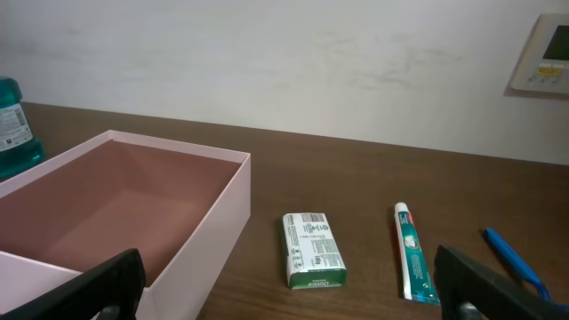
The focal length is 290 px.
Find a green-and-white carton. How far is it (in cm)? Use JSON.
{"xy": [312, 249], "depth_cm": 29.7}
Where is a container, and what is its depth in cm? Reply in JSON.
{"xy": [116, 213], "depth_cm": 36.6}
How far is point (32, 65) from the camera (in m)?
0.66
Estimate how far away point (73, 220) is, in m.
0.34
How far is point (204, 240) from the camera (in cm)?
24.4
